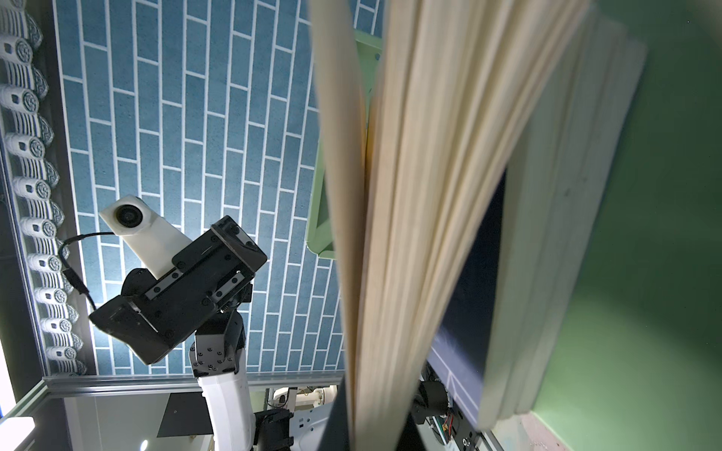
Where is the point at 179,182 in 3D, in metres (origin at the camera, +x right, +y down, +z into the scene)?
(-0.426, -0.113, 0.578)

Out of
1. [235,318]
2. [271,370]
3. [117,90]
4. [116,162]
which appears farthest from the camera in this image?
[271,370]

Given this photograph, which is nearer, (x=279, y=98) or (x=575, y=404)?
(x=575, y=404)

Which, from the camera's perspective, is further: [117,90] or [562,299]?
[117,90]

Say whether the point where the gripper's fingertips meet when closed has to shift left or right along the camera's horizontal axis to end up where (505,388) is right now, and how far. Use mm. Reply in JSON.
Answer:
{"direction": "right", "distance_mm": 53}

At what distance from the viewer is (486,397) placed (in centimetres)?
9.3

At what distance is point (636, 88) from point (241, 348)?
457 millimetres

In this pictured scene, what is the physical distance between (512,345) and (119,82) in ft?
2.449

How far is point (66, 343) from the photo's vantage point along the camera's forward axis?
633 millimetres

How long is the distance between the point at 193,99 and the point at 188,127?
0.177ft

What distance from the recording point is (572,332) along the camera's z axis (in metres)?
0.094

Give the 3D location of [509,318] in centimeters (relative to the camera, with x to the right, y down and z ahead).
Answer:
(4.9, 2.6, 8.7)

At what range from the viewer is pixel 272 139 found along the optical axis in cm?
59.7

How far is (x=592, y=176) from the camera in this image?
3.37 inches

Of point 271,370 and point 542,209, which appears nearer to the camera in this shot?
point 542,209

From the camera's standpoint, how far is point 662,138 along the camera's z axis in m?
0.077

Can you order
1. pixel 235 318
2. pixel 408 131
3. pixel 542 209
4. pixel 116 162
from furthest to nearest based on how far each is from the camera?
pixel 116 162 → pixel 235 318 → pixel 542 209 → pixel 408 131

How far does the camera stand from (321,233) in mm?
263

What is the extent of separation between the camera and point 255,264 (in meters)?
0.269

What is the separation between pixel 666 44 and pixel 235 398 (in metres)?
0.496

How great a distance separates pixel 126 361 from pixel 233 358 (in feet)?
1.941

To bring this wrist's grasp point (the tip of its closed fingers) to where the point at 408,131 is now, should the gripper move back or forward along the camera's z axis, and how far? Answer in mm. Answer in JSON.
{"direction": "back", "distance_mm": 45}

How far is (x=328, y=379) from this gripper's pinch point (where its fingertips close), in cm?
85.7

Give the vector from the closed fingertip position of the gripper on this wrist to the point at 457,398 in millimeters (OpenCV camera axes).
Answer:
(39, 13, 12)

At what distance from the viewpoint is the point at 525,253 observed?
83mm

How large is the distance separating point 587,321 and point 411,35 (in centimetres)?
10.3

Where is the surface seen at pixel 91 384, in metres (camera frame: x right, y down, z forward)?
(-0.723, 0.362, 0.666)
